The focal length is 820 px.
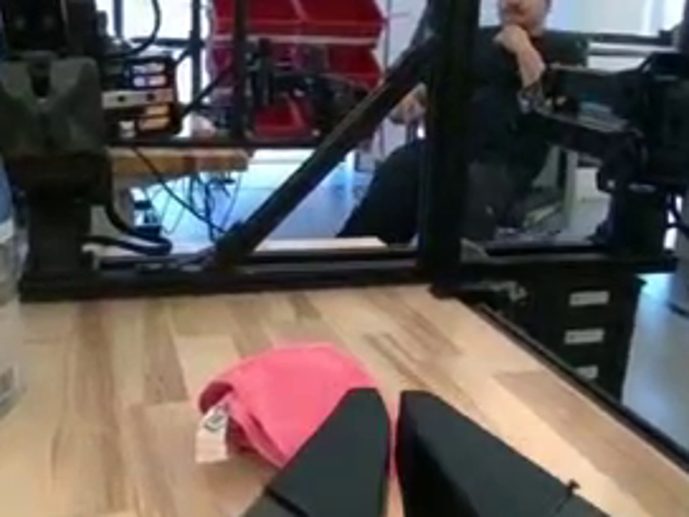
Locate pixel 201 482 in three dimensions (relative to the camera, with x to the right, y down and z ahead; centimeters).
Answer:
(-8.0, 12.5, 44.9)

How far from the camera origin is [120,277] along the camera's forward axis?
2.477 ft

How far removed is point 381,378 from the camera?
61.4 centimetres

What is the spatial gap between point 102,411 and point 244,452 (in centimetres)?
11.0

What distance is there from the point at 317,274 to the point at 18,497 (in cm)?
43.9

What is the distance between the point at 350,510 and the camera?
0.232 feet

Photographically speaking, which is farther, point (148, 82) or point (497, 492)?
point (148, 82)

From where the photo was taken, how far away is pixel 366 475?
7.9 centimetres

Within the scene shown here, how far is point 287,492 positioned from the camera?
0.240ft

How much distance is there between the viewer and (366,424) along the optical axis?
0.09m

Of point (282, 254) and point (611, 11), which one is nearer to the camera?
point (282, 254)

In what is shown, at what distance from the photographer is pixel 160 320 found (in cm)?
70.0

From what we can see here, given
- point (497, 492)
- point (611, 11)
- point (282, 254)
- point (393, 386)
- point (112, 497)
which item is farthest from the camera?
point (611, 11)

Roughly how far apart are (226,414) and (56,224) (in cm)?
32.2

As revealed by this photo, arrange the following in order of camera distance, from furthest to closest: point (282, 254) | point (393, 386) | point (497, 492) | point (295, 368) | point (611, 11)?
1. point (611, 11)
2. point (282, 254)
3. point (393, 386)
4. point (295, 368)
5. point (497, 492)

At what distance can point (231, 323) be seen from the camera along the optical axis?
70.2 cm

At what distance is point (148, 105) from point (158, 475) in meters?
0.28

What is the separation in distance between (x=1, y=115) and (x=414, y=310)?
0.40 metres

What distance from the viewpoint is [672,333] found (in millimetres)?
3429

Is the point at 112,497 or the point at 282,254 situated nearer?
the point at 112,497

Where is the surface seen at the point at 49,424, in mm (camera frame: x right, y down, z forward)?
(-188, 106, 512)

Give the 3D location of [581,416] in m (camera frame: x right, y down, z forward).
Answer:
(0.162, 0.109, 0.563)
